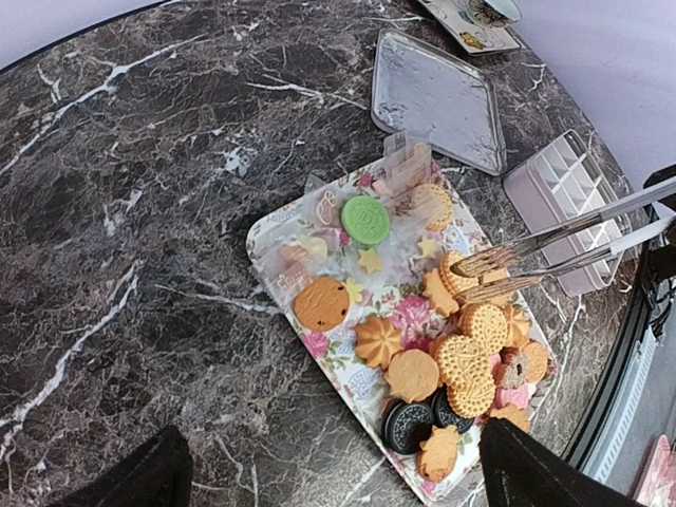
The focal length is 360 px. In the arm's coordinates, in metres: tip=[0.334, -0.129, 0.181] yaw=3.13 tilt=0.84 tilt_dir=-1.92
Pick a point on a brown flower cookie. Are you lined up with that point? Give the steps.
Brown flower cookie: at (322, 303)
Going straight down, the gripper lands at: (255, 409)
Offset right in the picture ≈ 0.046 m
Offset up in the picture ≈ 0.080 m
Picture right, in the arm's axes = (cos(yaw), sin(yaw)) = (cos(3.13), sin(3.13)) = (-1.000, 0.012)
Picture up, in the arm's axes = (-sin(yaw), cos(yaw)) = (-0.012, -1.000)
Move = offset right × picture right + offset up × picture up = 0.046 × (-1.000, 0.012) + 0.080 × (-0.012, -1.000) = (-0.047, -0.079) m
New position = tip + move = (0.334, -0.129) + (-0.047, -0.079) = (0.287, -0.208) m
Distance to move = √((-0.047)² + (-0.079)²) = 0.092 m
Lined up (within 0.02 m)? 0.092 ≥ 0.02, so no
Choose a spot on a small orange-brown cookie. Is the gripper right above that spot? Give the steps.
Small orange-brown cookie: at (412, 375)
Going straight down, the gripper lands at: (255, 409)
Offset right in the picture ≈ 0.114 m
Offset up in the picture ≈ 0.024 m
Picture right, in the arm's axes = (cos(yaw), sin(yaw)) = (cos(3.13), sin(3.13)) = (-1.000, 0.012)
Picture up, in the arm's axes = (-sin(yaw), cos(yaw)) = (-0.012, -1.000)
Move = offset right × picture right + offset up × picture up = 0.114 × (-1.000, 0.012) + 0.024 × (-0.012, -1.000) = (-0.114, -0.023) m
New position = tip + move = (0.334, -0.129) + (-0.114, -0.023) = (0.220, -0.152) m
Distance to move = √((-0.114)² + (-0.023)²) = 0.116 m
Lined up (within 0.02 m)? 0.116 ≥ 0.02, so no
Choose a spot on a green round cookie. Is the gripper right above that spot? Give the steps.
Green round cookie: at (364, 217)
Going straight down, the gripper lands at: (255, 409)
Offset right in the picture ≈ 0.083 m
Offset up in the picture ≈ 0.157 m
Picture right, in the arm's axes = (cos(yaw), sin(yaw)) = (cos(3.13), sin(3.13)) = (-1.000, 0.012)
Picture up, in the arm's axes = (-sin(yaw), cos(yaw)) = (-0.012, -1.000)
Move = offset right × picture right + offset up × picture up = 0.083 × (-1.000, 0.012) + 0.157 × (-0.012, -1.000) = (-0.085, -0.156) m
New position = tip + move = (0.334, -0.129) + (-0.085, -0.156) = (0.249, -0.285) m
Distance to move = √((-0.085)² + (-0.156)²) = 0.178 m
Lined up (within 0.02 m)? 0.178 ≥ 0.02, so no
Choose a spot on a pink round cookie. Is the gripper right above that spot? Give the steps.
Pink round cookie: at (518, 396)
Going straight down, the gripper lands at: (255, 409)
Offset right in the picture ≈ 0.250 m
Offset up in the picture ≈ -0.005 m (as if seen from straight overhead; perspective puts the point's pixel above the landing spot)
Picture right, in the arm's axes = (cos(yaw), sin(yaw)) = (cos(3.13), sin(3.13)) = (-1.000, 0.012)
Picture up, in the arm's axes = (-sin(yaw), cos(yaw)) = (-0.012, -1.000)
Move = offset right × picture right + offset up × picture up = 0.250 × (-1.000, 0.012) + (-0.005) × (-0.012, -1.000) = (-0.250, 0.008) m
New position = tip + move = (0.334, -0.129) + (-0.250, 0.008) = (0.084, -0.121) m
Distance to move = √((-0.250)² + 0.008²) = 0.250 m
Lined up (within 0.02 m)? 0.250 ≥ 0.02, so no
